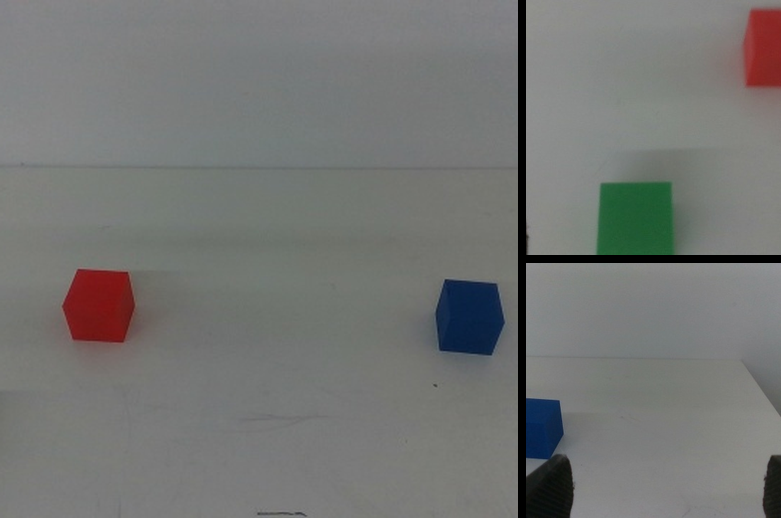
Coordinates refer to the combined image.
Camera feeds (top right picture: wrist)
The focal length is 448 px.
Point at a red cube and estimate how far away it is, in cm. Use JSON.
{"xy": [780, 46], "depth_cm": 36.1}
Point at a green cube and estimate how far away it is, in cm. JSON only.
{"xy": [634, 224], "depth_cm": 29.6}
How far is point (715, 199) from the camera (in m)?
0.357
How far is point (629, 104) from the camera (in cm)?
40.6
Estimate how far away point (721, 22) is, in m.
0.445
